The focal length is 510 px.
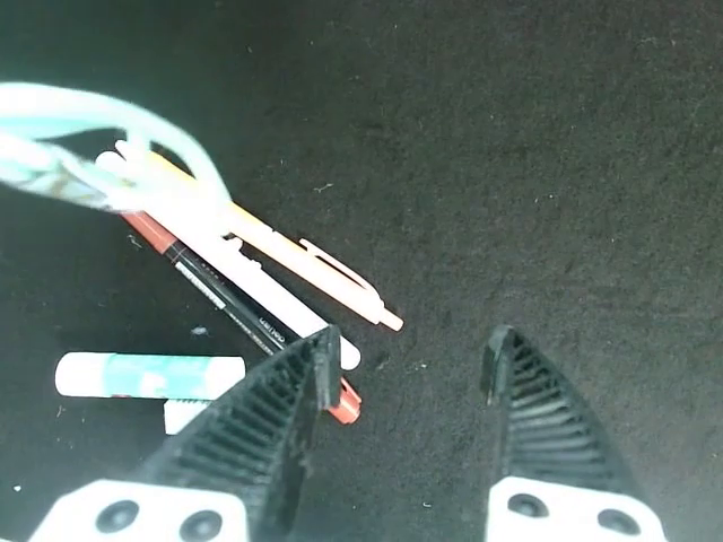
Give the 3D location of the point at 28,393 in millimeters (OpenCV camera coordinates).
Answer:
(-172, 61, 255)

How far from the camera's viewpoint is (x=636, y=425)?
255mm

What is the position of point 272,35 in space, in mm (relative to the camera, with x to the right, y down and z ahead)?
(-43, -101, 220)

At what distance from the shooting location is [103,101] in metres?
0.23

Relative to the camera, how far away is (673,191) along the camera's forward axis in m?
0.23

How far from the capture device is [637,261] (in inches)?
9.36

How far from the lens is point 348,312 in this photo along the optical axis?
0.797 feet

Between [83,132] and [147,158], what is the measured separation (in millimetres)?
32

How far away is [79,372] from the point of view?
234 millimetres

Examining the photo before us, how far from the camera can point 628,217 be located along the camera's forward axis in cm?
23.4

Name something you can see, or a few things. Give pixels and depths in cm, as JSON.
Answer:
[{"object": "pens", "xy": [304, 269], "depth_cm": 22.9}]

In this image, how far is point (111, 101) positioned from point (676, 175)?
25.4 centimetres

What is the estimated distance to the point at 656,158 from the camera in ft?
0.75

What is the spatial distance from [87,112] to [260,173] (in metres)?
0.08

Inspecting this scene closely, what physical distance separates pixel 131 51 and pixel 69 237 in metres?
0.09
